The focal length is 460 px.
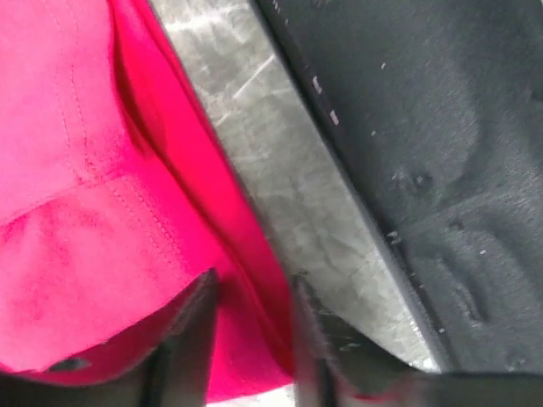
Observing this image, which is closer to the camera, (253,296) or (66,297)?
(253,296)

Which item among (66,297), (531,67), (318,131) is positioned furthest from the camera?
(66,297)

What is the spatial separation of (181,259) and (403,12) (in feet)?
0.33

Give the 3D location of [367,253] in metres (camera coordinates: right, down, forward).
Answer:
(0.030, 0.016, 0.143)

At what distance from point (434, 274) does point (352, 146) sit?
0.152 ft

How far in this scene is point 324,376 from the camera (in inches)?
2.78

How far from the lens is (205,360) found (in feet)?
0.37

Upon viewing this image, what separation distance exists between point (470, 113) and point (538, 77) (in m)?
0.02

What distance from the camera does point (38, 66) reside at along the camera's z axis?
0.509ft

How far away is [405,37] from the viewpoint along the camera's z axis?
0.422 feet

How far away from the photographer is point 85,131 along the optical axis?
0.15 metres

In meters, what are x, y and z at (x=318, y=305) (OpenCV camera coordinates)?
(0.012, 0.026, 0.113)

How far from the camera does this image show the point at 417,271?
5.48 inches

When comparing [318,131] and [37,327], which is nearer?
[318,131]

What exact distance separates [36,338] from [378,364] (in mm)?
151

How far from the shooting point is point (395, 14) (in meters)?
0.13

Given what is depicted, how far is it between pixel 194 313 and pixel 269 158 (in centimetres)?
6.1

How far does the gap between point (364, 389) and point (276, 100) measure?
11.7cm

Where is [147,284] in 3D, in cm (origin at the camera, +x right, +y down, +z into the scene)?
(-4.4, 2.9, 15.8)

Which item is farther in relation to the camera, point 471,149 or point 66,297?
point 66,297

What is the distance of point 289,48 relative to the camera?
14.1 cm

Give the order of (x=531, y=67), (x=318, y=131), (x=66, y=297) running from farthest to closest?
(x=66, y=297)
(x=318, y=131)
(x=531, y=67)

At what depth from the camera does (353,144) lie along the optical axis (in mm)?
139
